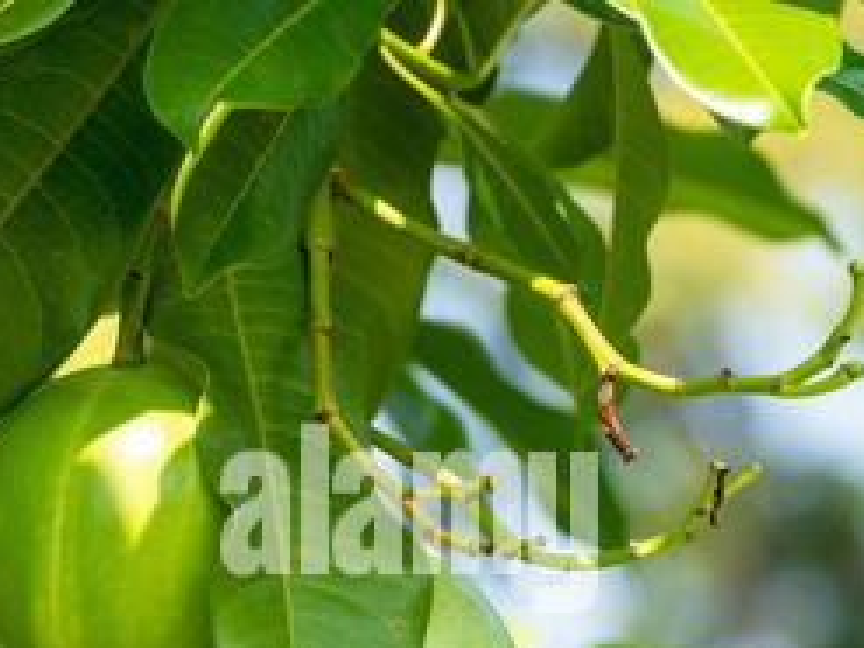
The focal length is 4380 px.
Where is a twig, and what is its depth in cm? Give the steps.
Pixel: (606, 355)
Endpoints: (334, 187), (851, 383)
Span in the image = sqrt((851 - 334)^2 + (383 - 187)^2) = 553 px
Actual span: about 10.7 cm
Distance = focal length * actual span / span in the image = 4380 * 10.7 / 553 = 84.7 cm
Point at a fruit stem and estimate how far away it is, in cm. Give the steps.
Pixel: (138, 295)
Endpoints: (127, 366), (155, 211)
Span in the image = sqrt((155 - 127)^2 + (366 - 211)^2) = 158 px
Actual span: about 3.3 cm
Distance = focal length * actual span / span in the image = 4380 * 3.3 / 158 = 91.5 cm
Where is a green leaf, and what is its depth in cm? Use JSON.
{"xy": [288, 611], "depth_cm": 87.4}
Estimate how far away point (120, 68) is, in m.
0.928
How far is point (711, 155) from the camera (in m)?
1.209
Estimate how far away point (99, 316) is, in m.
0.928
